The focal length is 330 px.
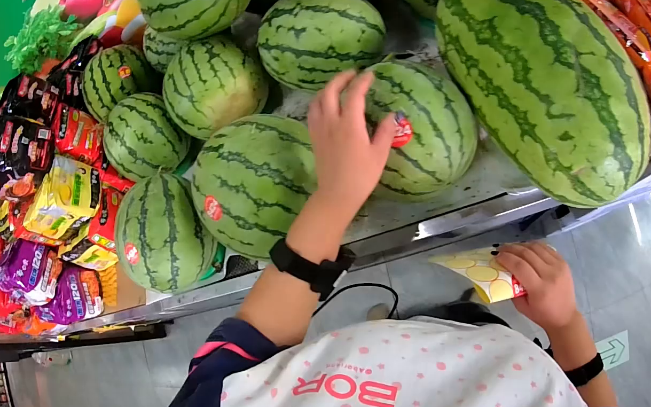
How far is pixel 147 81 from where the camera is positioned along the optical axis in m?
0.654

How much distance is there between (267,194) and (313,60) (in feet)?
0.731

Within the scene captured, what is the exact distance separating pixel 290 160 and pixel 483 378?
31.0 centimetres

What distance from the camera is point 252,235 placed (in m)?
0.404

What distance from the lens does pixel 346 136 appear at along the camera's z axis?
1.022ft

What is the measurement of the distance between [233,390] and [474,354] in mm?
188

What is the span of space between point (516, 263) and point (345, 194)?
195 mm

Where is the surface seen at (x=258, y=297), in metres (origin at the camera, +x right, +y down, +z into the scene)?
(-0.067, 0.093, 0.314)

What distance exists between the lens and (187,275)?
498 mm

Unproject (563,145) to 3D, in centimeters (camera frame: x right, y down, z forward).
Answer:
(23.6, -6.5, 26.1)

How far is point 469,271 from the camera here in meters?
0.319

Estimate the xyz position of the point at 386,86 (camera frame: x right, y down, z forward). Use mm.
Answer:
(70, -137, 361)

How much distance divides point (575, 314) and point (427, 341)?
8.25 inches

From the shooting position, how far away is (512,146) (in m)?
0.333

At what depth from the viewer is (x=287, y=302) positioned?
31.3 centimetres

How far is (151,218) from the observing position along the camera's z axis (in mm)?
456

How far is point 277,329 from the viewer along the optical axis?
1.015 feet
